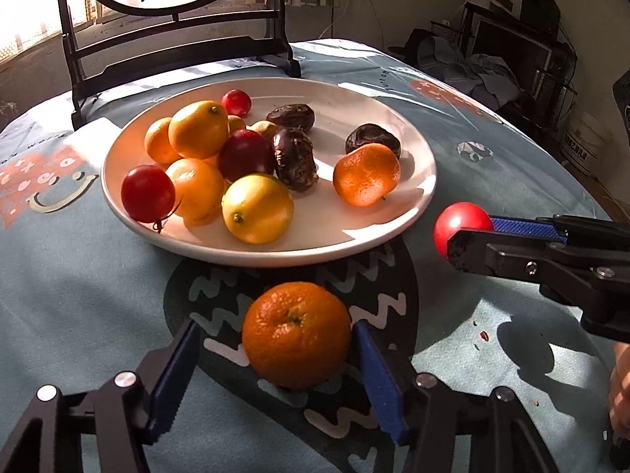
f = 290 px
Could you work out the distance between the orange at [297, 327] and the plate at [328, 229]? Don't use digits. Eighty-four millimetres.
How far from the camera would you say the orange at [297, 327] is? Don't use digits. One hundred five millimetres.
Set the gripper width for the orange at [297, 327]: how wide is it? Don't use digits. Forty-three millimetres.
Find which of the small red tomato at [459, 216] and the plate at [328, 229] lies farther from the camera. The plate.
